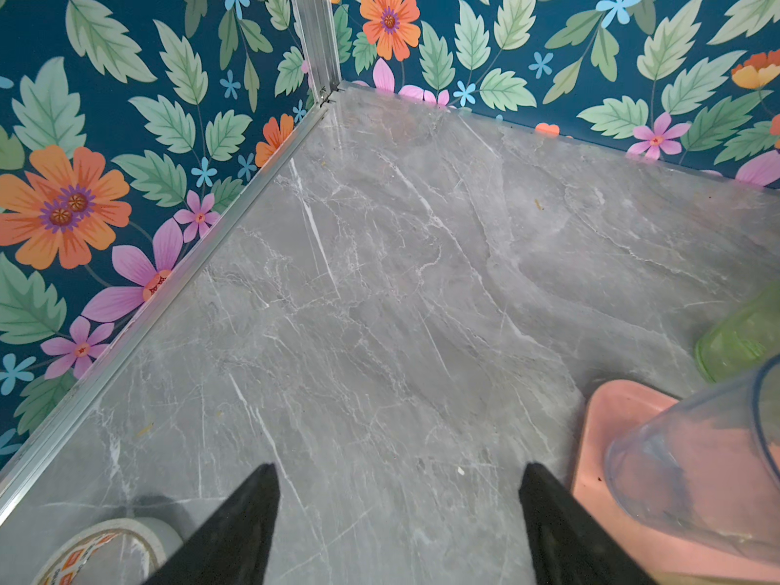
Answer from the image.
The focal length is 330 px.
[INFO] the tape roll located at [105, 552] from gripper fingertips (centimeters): 27.1
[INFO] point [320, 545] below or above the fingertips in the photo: below
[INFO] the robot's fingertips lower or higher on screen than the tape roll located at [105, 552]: higher
